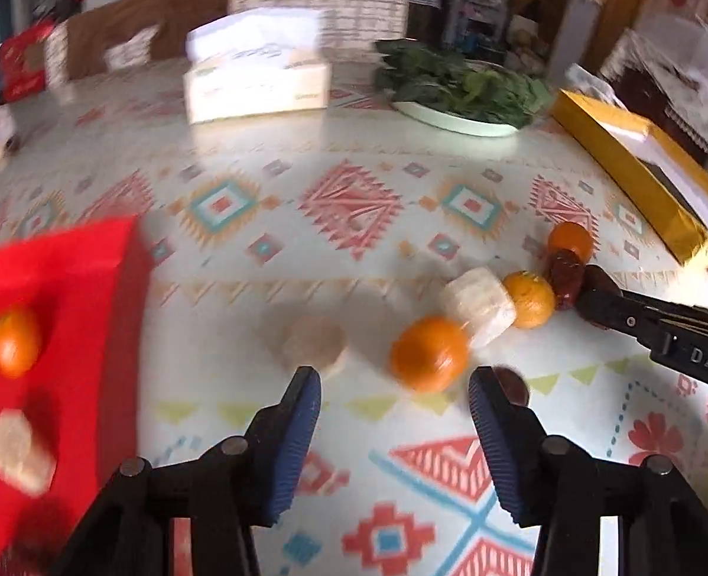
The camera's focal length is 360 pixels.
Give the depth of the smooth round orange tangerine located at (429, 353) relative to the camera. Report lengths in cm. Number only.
14.4

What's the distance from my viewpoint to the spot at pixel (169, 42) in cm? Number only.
60.1

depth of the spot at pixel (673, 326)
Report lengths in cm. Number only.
10.6

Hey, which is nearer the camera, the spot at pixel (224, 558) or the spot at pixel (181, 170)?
spot at pixel (224, 558)

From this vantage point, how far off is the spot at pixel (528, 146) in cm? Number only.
34.4

